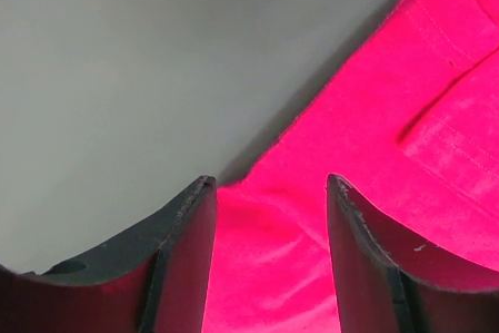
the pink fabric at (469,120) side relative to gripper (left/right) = Right
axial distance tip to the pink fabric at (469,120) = 5.5 centimeters
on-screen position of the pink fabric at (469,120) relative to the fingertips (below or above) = Above
